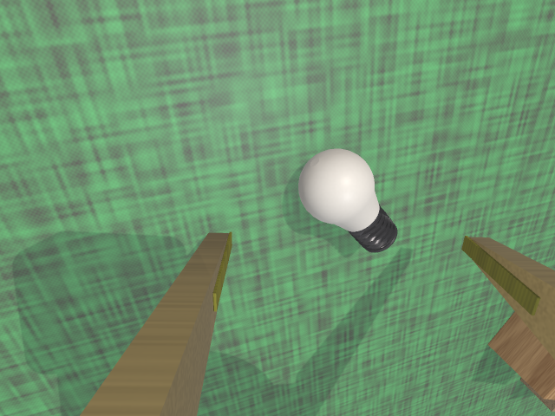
**Which lies at a shorter distance from the camera: the cube @ 525,355 or the bulb @ 346,198?
A) the cube B) the bulb**
B

**Which has the larger distance to the camera, the point at 231,340 or the point at 415,393?
A) the point at 415,393 B) the point at 231,340**
A

**The point at 439,383 is how far from the camera?
A) 10.1 cm B) 85.1 cm C) 41.9 cm D) 20.6 cm**
D

**Is the gap between the camera and the point at 388,392 smaller than 40 cm?
A) Yes B) No**
A

